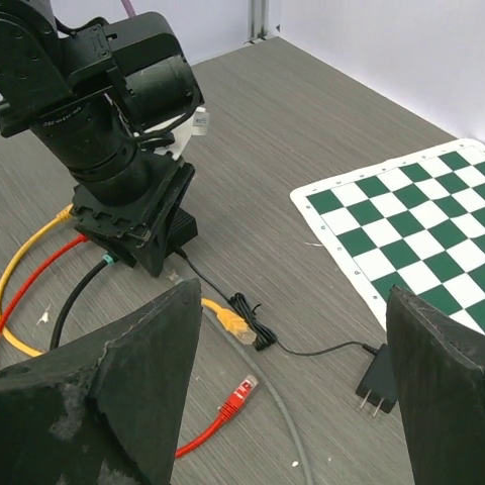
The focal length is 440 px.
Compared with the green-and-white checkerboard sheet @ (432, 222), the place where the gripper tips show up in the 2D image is lower.
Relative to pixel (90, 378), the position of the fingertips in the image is higher.
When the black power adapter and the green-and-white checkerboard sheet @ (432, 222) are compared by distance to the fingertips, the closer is the black power adapter.
